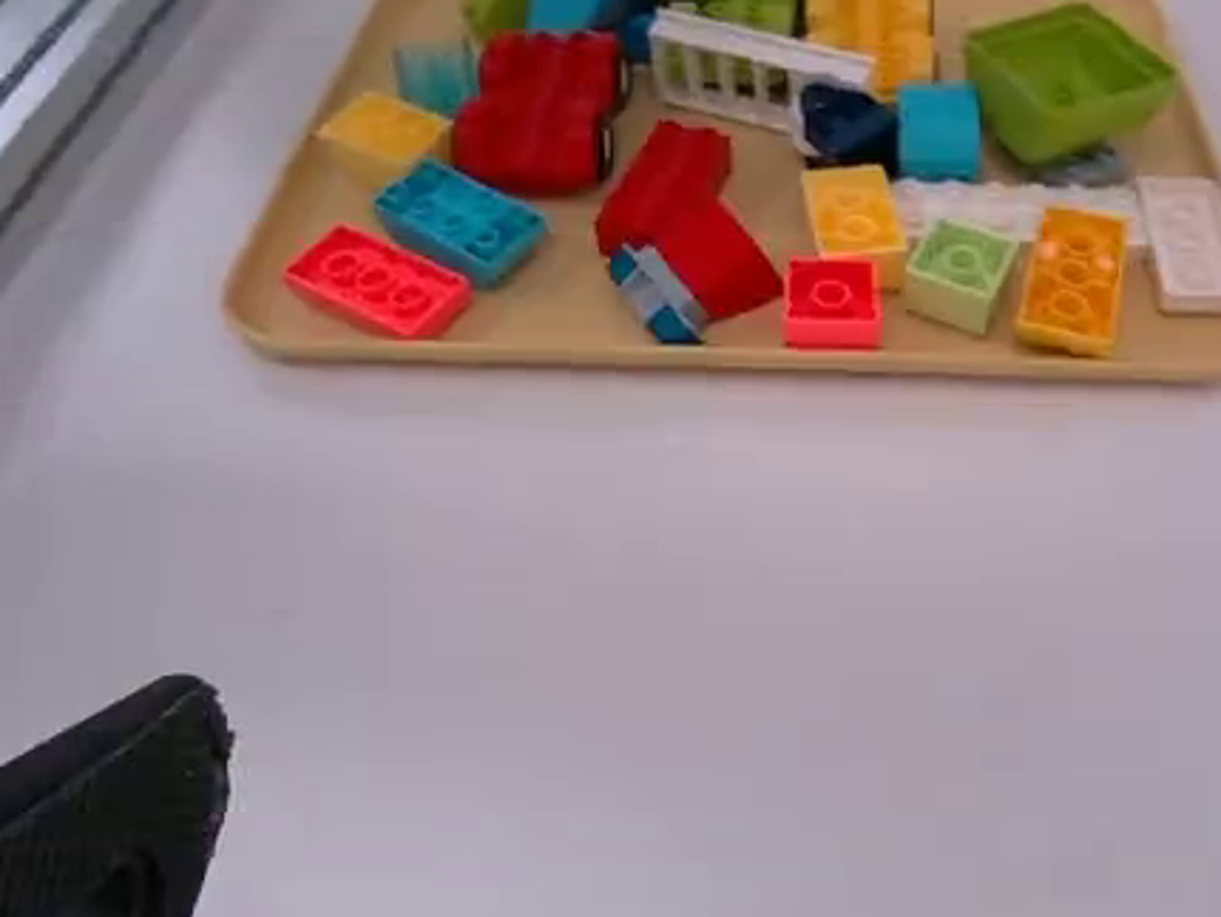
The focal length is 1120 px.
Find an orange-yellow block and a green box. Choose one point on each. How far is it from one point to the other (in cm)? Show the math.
Orange-yellow block: pixel (376, 134), depth ~ 45.2 cm
Green box: pixel (1077, 106), depth ~ 41.8 cm
Gap across the image ~ 27.5 cm
Depth gap = 45.2 - 41.8 = 3.4 cm
Straight-line distance = sqrt(gap across the image**2 + depth gap**2) = sqrt(27.5**2 + 3.4**2) = 27.7 cm
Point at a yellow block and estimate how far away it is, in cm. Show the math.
Pixel: (1077, 256)
Edge pixels: (1026, 274), (1119, 288)
Size in pixels = sqrt((1119 - 1026)**2 + (288 - 274)**2) = 94 px
Physical size ~ 3.2 cm
Distance = focal length * physical size / size in pixels = 1120 * 3.2 / 94 = 38.1 cm
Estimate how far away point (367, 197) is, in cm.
45.9
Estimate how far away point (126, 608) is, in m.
0.33
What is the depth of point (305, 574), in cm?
34.0
